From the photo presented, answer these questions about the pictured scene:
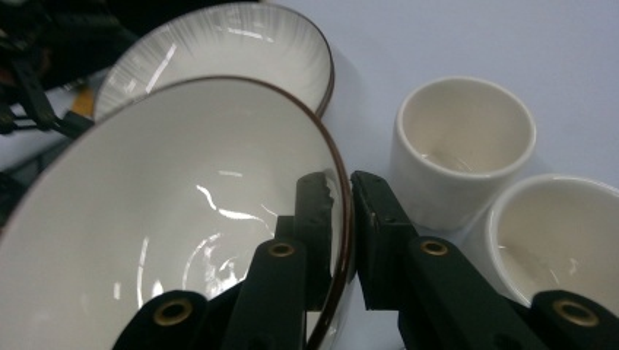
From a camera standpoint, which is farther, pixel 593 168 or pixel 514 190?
pixel 593 168

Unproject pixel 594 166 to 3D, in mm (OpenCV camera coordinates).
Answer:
(180, -5, 199)

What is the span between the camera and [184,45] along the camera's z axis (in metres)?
0.28

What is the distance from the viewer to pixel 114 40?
0.28 metres

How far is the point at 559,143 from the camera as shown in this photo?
21.0 cm

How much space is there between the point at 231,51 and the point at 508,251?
0.860ft

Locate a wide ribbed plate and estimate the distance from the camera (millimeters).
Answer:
[219,44], 286 millimeters

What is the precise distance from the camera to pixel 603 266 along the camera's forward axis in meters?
0.13

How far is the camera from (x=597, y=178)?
0.639 feet

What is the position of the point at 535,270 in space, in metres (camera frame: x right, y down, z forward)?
(0.120, 0.050, 0.167)

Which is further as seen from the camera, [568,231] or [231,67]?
[231,67]

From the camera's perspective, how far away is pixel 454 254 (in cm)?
6.7

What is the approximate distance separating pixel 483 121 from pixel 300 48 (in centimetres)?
15.3

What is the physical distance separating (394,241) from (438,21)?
28.4cm

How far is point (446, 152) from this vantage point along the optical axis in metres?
0.20

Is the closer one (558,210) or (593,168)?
(558,210)

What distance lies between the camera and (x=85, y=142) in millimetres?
133

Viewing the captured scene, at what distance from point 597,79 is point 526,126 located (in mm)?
150
